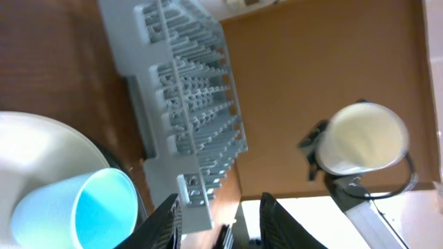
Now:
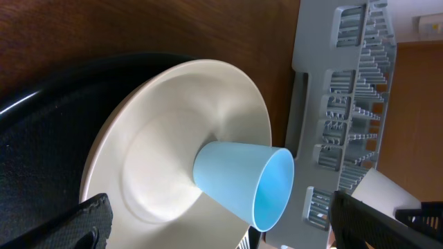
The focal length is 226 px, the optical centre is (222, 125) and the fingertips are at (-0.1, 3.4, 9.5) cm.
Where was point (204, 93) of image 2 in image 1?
out of view
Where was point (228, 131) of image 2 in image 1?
[52, 170]
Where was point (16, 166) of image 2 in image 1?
out of view
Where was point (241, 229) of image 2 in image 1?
out of view
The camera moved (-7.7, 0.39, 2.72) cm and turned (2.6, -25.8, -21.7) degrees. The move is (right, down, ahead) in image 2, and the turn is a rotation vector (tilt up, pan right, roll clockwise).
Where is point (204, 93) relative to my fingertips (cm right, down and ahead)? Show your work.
In image 1: out of view, so can't triangulate
Depth by eye ≈ 22.7 cm
Right of the camera = (x − centre x) × depth ÷ focal length = (204 − 222) × 22.7 ÷ 226 = -1.8 cm
Down from the camera = (y − centre y) × depth ÷ focal length = (93 − 125) × 22.7 ÷ 226 = -3.2 cm
Offset = (right, down, depth) − fingertips = (-1.8, -3.2, 22.7) − (-0.1, 3.4, 9.5) = (-1.7, -6.6, 13.2) cm
Between the fingers? no
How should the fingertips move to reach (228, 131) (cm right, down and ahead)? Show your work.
In image 1: (52, 170)
Lens distortion: small
With the camera's turn undone = (52, 170) rotated by (-2.6, 25.8, 21.7) degrees = (170, 134)
Parallax in x = 170 − 228 = -58 px
Pixels from centre = 170 − 222 = -52 px
Depth = (focal length × move right − pixels from centre × move ahead) ÷ parallax = (226 × (-7.7) − (-52) × 2.72) ÷ (-58) = (-1740.2 − (-141.44)) ÷ (-58) = -1598.76 ÷ (-58) = 27.6 cm
Right of the camera = (x − centre x) × depth ÷ focal length = (228 − 222) × 27.6 ÷ 226 = 0.7 cm
Down from the camera = (y − centre y) × depth ÷ focal length = (131 − 125) × 27.6 ÷ 226 = 0.7 cm
Offset = (right, down, depth) − fingertips = (0.7, 0.7, 27.6) − (-0.1, 3.4, 9.5) = (0.8, -2.7, 18.1) cm
Between the fingers? no
